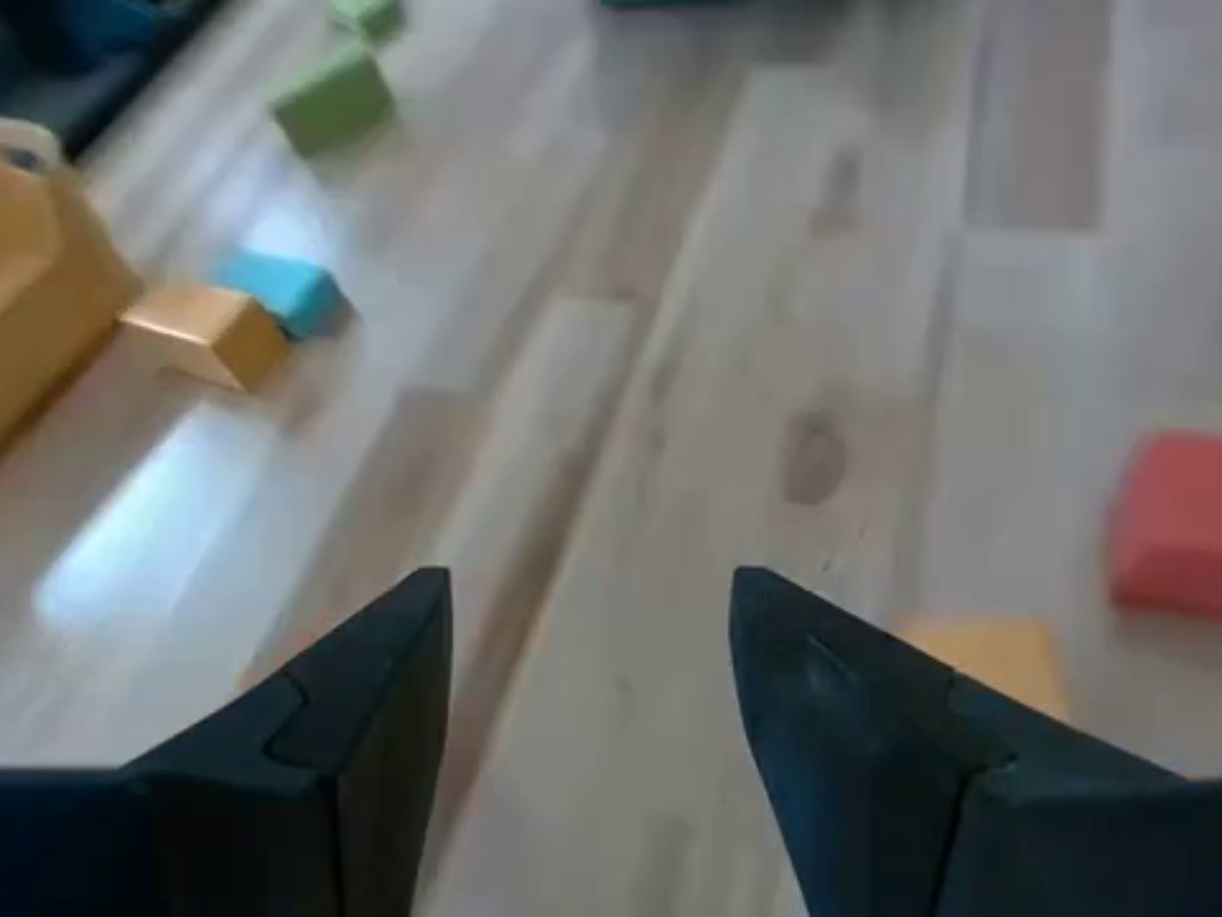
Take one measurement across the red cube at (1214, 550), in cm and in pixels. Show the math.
Actual size ≈ 4.2 cm
Edge pixels: (1211, 621), (1220, 435)
Size in pixels = √((1220 − 1211)² + (621 − 435)²) = 186 px
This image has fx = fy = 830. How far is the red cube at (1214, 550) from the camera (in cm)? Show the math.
Depth = focal length × actual size ÷ size in pixels = 830 × 4.2 ÷ 186 = 18.7 cm
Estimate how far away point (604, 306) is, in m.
0.307
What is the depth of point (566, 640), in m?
0.236
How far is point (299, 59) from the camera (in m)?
0.507
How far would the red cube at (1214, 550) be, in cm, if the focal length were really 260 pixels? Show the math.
Depth = focal length × actual size ÷ size in pixels = 260 × 4.2 ÷ 186 = 5.9 cm
